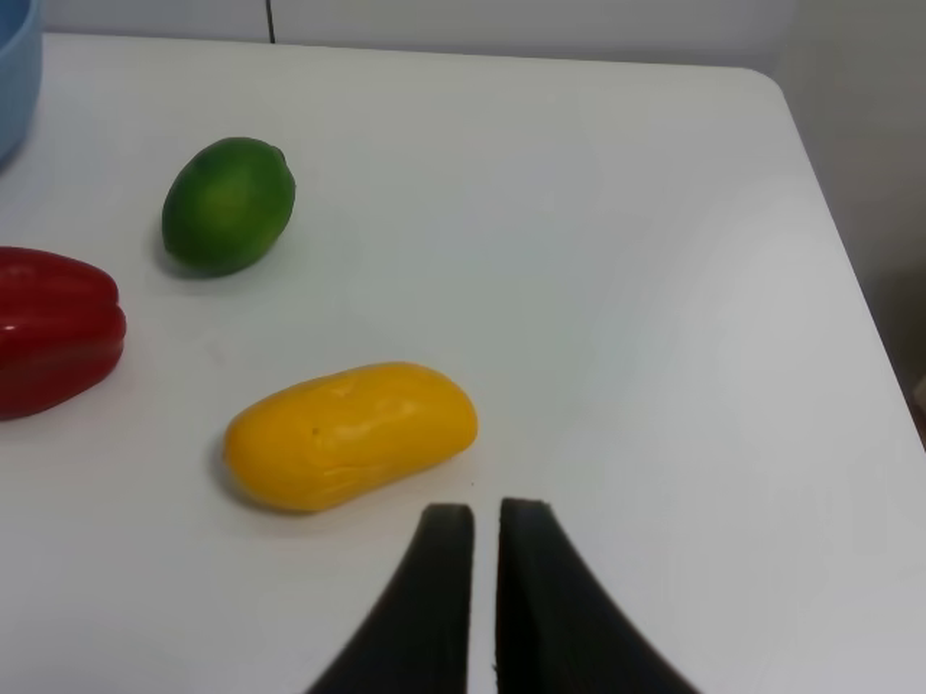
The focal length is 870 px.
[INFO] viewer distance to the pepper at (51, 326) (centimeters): 38.9
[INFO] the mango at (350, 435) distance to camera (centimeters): 37.0
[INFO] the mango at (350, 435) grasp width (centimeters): 5.5
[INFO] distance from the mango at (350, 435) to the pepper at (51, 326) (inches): 5.7
